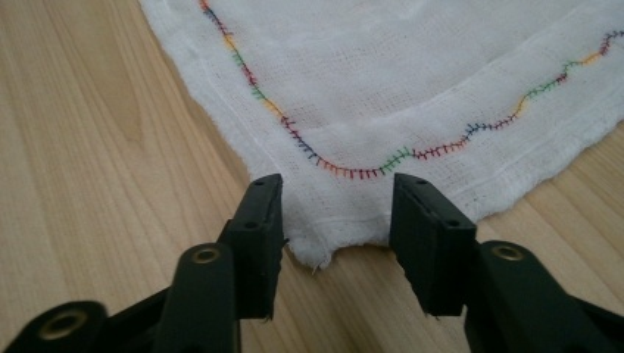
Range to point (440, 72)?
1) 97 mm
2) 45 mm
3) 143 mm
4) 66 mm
3)
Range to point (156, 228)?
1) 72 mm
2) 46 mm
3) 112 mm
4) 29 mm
3)
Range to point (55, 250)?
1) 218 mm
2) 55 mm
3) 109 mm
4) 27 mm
3)
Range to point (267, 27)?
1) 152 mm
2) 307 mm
1)
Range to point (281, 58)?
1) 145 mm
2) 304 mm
1)
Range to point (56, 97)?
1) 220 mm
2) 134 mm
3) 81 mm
2)
